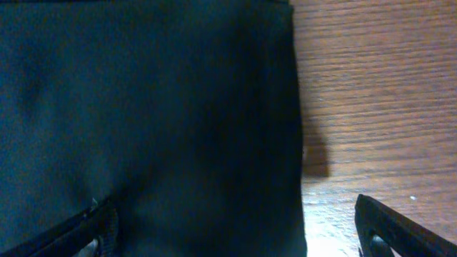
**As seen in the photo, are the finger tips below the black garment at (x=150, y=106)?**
yes

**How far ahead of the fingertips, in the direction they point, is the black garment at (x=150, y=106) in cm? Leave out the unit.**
3

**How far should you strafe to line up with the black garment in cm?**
4 left

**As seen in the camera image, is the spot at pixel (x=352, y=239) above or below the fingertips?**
below

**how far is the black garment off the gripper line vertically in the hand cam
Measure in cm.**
3 up

